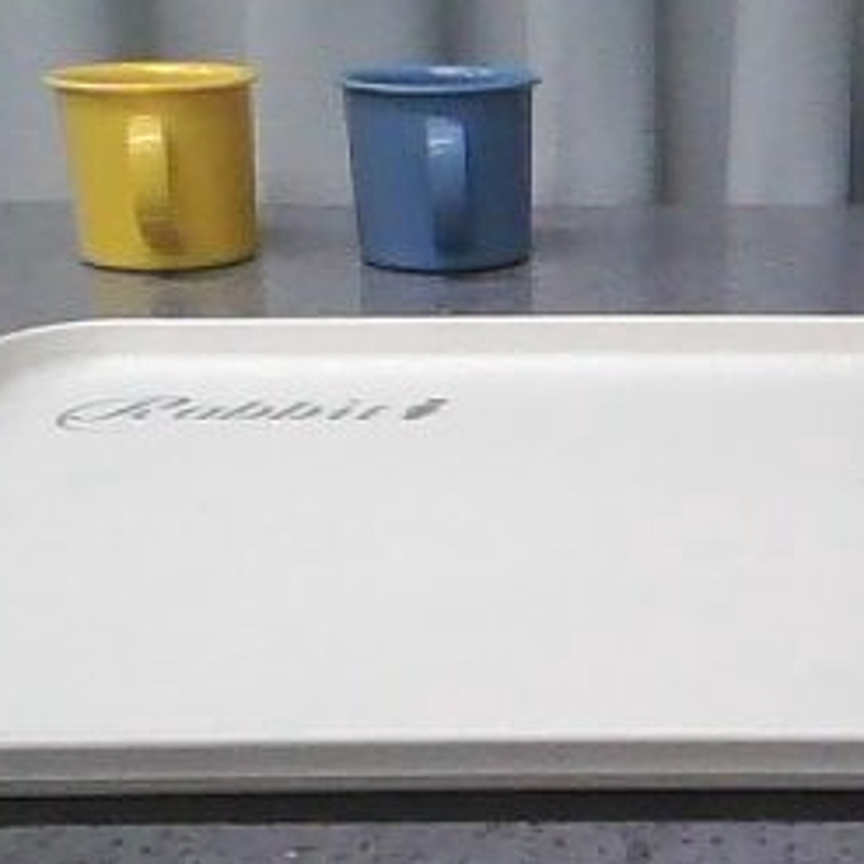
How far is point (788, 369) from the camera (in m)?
0.50
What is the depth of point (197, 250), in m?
0.63
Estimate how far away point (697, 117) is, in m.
0.82
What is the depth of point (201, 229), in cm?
63.1
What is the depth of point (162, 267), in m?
0.63
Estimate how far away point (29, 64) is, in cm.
75.2
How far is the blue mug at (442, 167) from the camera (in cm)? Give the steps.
Opposite edges: (355, 167), (529, 167)
Physical size ~ 6.4 cm
Apparent size = 529 - 355 = 174 px
Focal length ~ 1720 px
Distance = focal length * physical size / apparent size = 1720 * 6.4 / 174 = 63.3 cm
